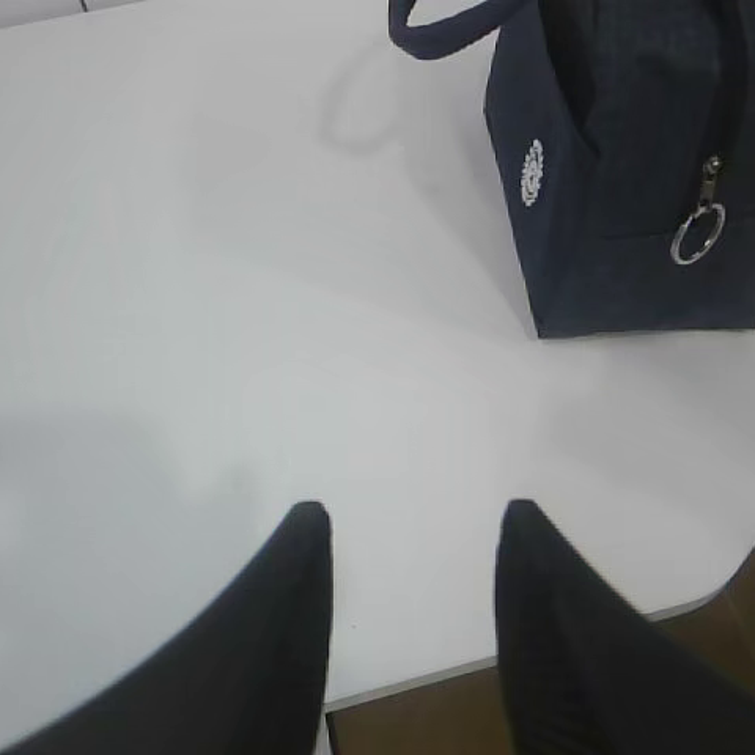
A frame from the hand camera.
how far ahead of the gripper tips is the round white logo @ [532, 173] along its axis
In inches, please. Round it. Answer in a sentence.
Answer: Counting only the direction the gripper points, the round white logo @ [532, 173] is ahead of the jaw tips by 12 in.
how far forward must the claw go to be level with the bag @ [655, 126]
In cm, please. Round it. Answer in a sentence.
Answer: Along where the gripper points, the separation between its tips and the bag @ [655, 126] is 22 cm.
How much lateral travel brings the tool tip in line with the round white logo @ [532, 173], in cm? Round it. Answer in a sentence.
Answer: The side offset from the fingertips to the round white logo @ [532, 173] works out to 7 cm right.
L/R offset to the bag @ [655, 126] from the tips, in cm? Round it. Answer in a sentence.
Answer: The left/right displacement of the bag @ [655, 126] relative to the tool tip is 10 cm right.
